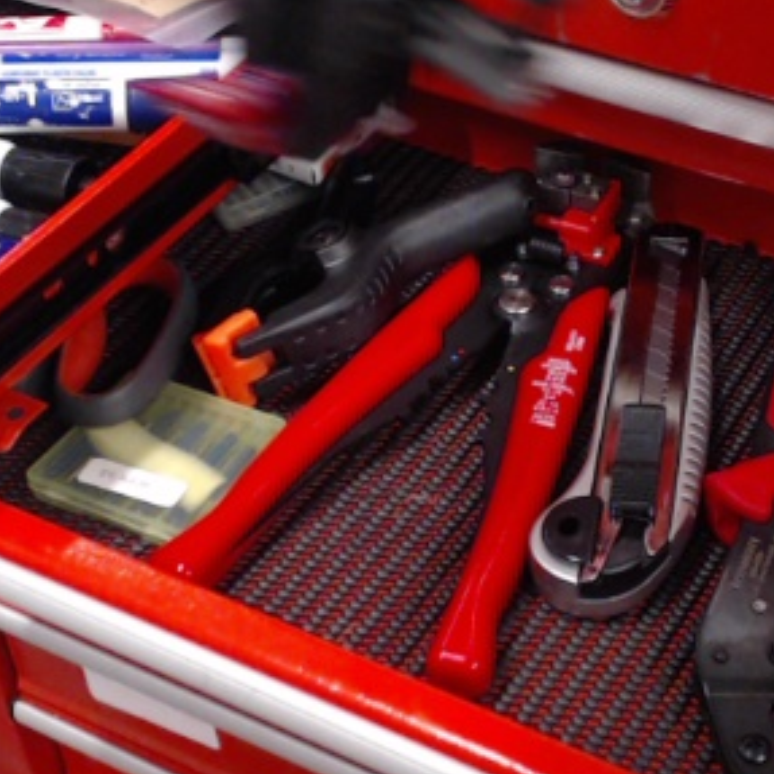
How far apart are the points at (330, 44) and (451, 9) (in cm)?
2.6
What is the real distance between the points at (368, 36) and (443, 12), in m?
0.01
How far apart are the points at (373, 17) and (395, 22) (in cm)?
0.6
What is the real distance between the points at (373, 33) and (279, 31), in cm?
3.7
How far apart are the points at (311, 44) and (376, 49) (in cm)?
4.4
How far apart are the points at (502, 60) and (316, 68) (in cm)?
4.3
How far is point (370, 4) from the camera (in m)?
0.31
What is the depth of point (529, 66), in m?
0.31
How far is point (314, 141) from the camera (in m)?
0.35
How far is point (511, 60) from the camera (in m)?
0.31
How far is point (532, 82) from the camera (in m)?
0.32
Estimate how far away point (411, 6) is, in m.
0.32
